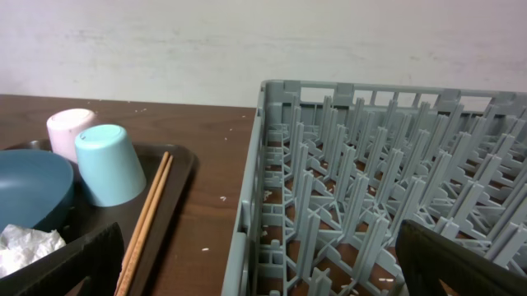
[request] how far is the tissue at x=29, y=245 off the gripper centerline, left or right? Answer in inches.
[reply] left by 7.8 inches
[request] Distance between end-effector fingertips and the cups at x=107, y=163? Answer in inches.
[reply] approx. 10.8 inches
[request] Looking at the image, how far left or right of the fingertips is the grey rack at x=388, y=197? Answer in inches.
[reply] right by 6.2 inches
[request] Which way must you shift to be aligned with the chopsticks at x=146, y=218: left or right?
[reply] left
[request] How far ahead, along the approach direction, is the grey rack at x=388, y=197 from the gripper fingers? Answer in inches.
[reply] approx. 8.1 inches
[request] Tell me the up/down offset of the tissue at x=29, y=245 relative to the end effector's line of sight in the wrist image. Answer in inches.
[reply] down by 3.9 inches
